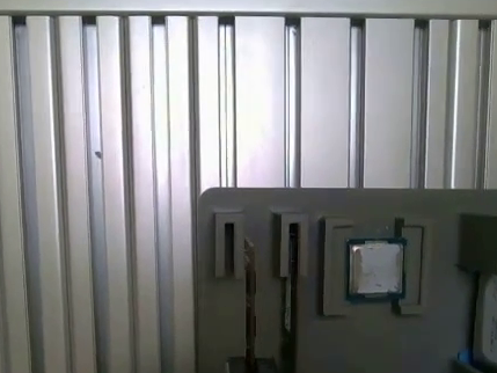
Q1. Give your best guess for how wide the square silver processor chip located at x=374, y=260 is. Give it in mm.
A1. Approx. 32 mm.

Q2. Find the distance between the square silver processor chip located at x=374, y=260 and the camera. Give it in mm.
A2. Approx. 263 mm.

